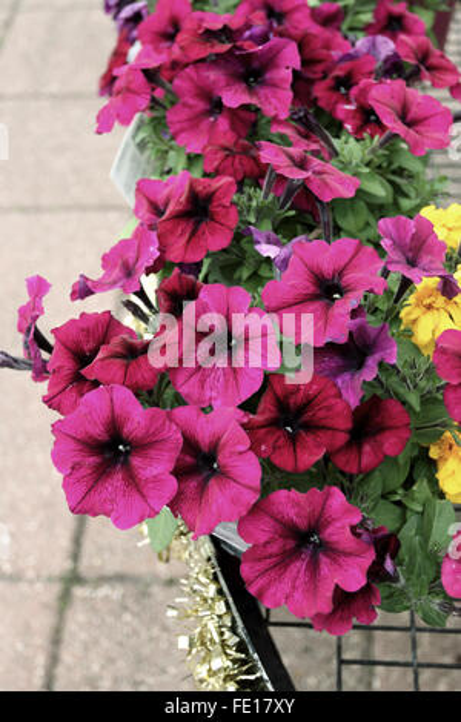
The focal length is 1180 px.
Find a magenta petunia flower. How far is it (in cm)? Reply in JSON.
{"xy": [117, 457], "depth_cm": 68.5}
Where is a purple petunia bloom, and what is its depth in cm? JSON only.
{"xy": [355, 358], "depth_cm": 70.5}
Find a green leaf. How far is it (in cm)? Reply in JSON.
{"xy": [162, 529], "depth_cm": 76.1}
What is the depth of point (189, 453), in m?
0.68
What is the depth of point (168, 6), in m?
0.93
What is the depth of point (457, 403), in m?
0.67
